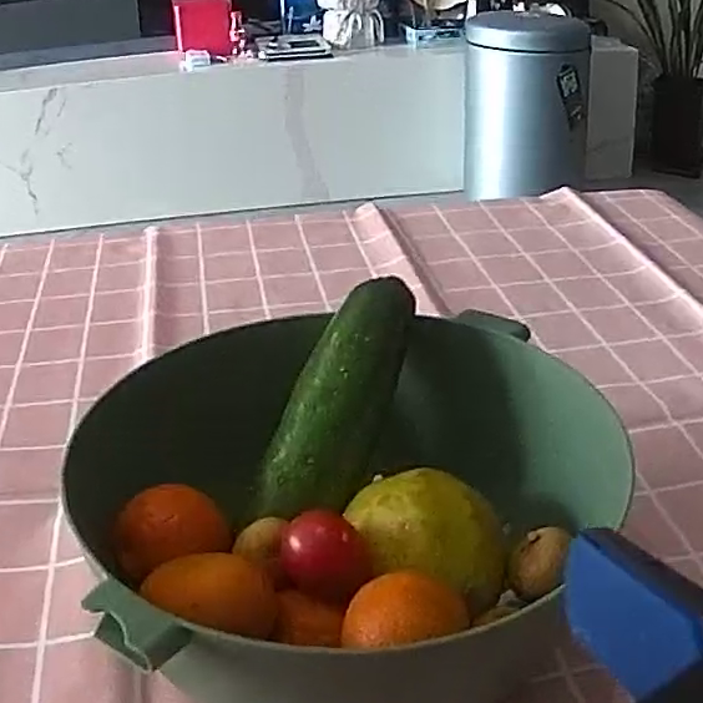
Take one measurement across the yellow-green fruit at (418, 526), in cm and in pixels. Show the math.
True size ≈ 6.0 cm
Edge pixels: (354, 497), (509, 567)
Size in pixels = √((509 - 354)² + (567 - 497)²) = 170 px
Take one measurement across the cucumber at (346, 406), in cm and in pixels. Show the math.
True size ≈ 3.8 cm
Edge pixels: (294, 385), (386, 423)
Size in pixels = √((386 - 294)² + (423 - 385)²) = 100 px
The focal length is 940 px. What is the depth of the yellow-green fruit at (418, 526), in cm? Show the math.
Distance from the camera = focal length × true size / size in pixels = 940 × 6.0 / 170 = 33.2 cm
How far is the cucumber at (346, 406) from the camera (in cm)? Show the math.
Distance from the camera = focal length × true size / size in pixels = 940 × 3.8 / 100 = 35.7 cm
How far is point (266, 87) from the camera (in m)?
1.835
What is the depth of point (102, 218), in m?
1.900
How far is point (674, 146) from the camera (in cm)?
203.0
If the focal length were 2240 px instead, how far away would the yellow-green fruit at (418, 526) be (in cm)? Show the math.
Distance from the camera = focal length × true size / size in pixels = 2240 × 6.0 / 170 = 79.1 cm
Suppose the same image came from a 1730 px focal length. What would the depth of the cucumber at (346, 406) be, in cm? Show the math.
Distance from the camera = focal length × true size / size in pixels = 1730 × 3.8 / 100 = 65.7 cm
